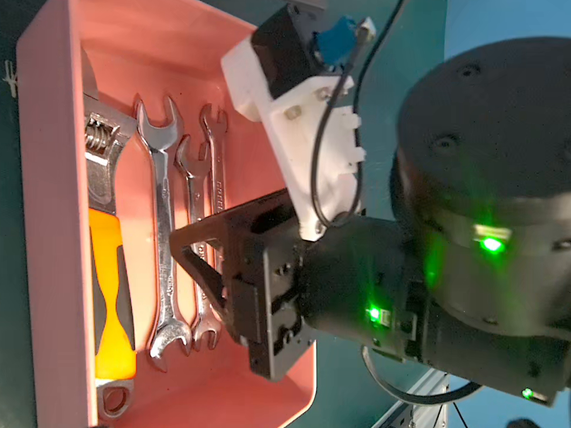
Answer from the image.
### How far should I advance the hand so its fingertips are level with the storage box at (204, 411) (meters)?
0.106 meters

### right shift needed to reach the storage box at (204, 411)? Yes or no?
no

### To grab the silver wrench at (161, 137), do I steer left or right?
left

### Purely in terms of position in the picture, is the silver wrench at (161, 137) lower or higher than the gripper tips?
higher

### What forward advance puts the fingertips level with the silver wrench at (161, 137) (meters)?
0.183 meters

